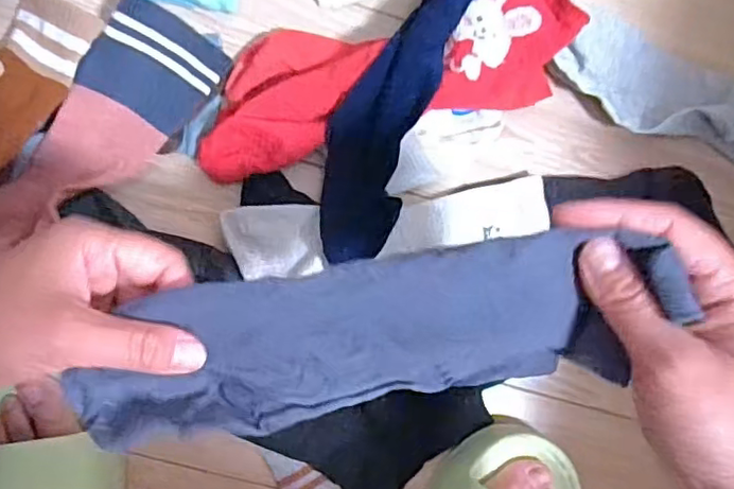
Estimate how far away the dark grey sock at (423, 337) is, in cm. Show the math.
Edge pixels: (64, 385), (694, 292)
True size ≈ 29.2 cm
Size in pixels = √((694 − 64)² + (385 − 292)²) = 637 px
Focal length ≈ 630 px
Distance from the camera = focal length × true size ÷ size in pixels = 630 × 29.2 ÷ 637 = 28.9 cm
